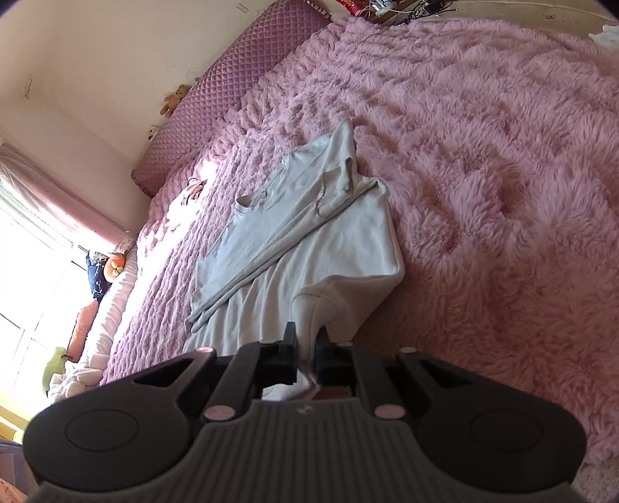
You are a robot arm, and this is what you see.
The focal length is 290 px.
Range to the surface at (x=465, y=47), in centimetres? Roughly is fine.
34

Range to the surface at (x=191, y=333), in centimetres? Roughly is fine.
56

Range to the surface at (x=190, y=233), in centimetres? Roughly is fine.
113

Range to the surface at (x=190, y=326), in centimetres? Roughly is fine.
57

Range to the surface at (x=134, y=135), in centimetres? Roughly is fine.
212

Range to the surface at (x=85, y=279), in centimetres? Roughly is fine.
204

